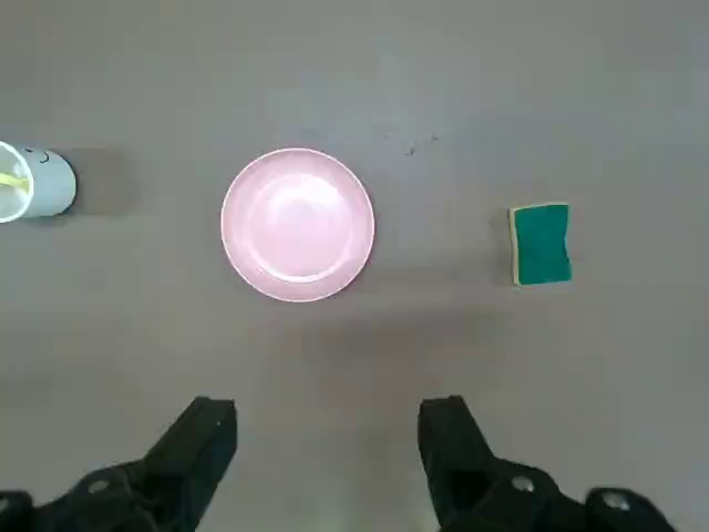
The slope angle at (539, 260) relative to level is 3 deg.
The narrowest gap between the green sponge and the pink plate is 175 mm.
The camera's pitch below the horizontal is 81 deg.
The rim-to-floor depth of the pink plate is 18 mm.
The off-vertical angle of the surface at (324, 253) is 89 deg.
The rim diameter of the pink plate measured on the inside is 185 mm.
